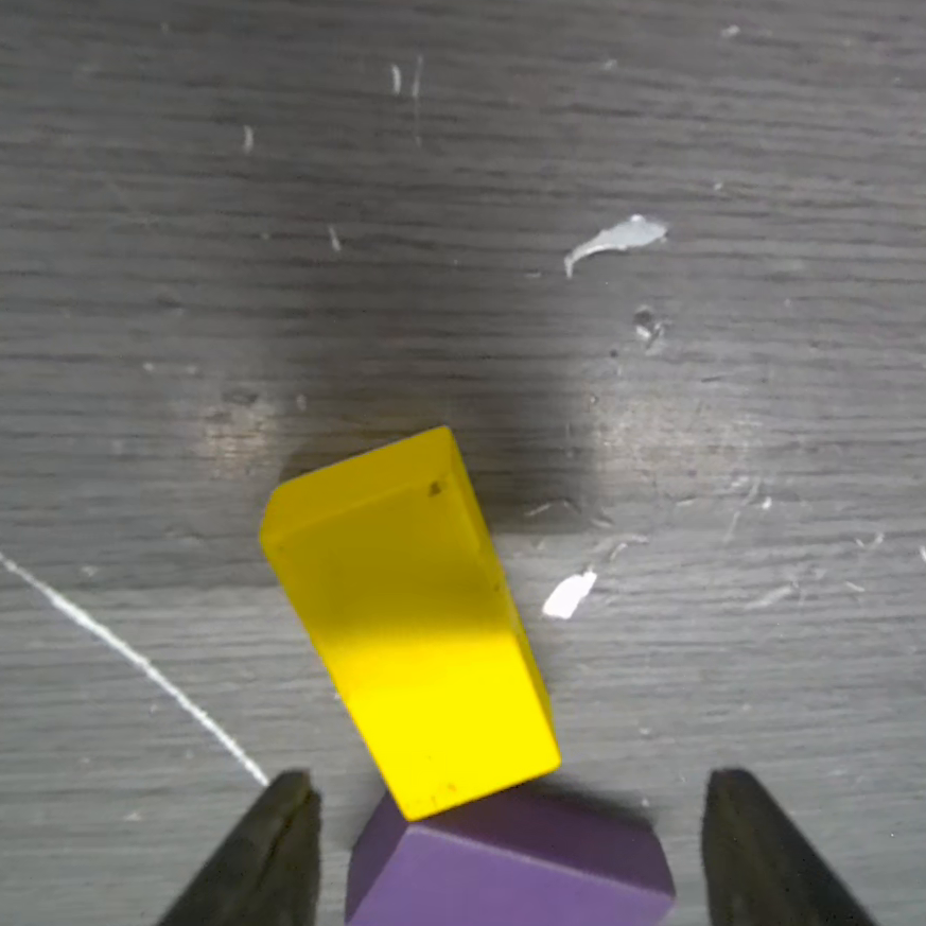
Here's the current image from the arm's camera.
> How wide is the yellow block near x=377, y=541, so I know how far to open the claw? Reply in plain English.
The width across the yellow block near x=377, y=541 works out to 3.0 cm.
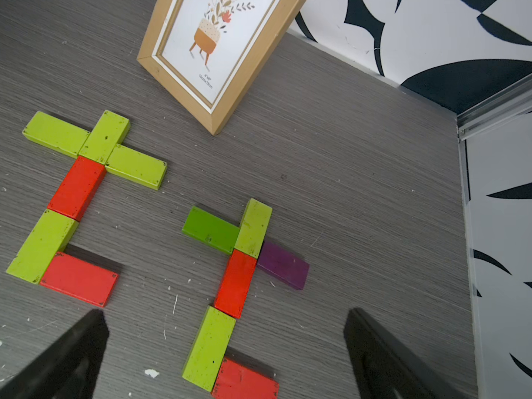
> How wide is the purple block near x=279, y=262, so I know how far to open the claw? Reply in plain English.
The width across the purple block near x=279, y=262 works out to 3.0 cm.
